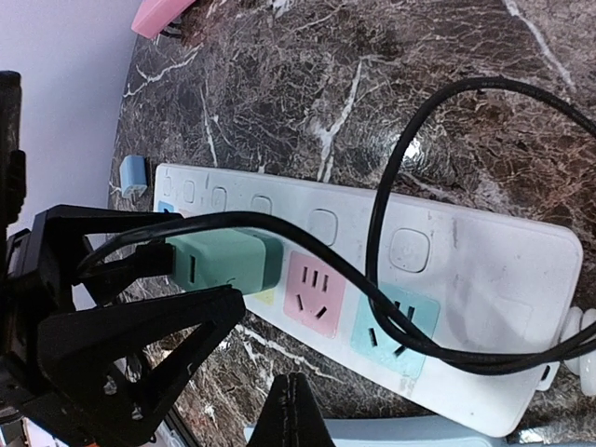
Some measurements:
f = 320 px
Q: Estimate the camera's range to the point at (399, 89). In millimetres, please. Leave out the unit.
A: 140
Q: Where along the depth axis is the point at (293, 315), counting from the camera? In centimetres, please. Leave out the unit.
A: 15.3
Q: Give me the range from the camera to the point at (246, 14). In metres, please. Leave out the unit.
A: 0.223
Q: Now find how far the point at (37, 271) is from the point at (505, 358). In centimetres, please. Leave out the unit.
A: 17.1
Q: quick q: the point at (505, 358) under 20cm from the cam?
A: Yes
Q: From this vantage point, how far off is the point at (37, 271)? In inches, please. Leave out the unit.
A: 3.9
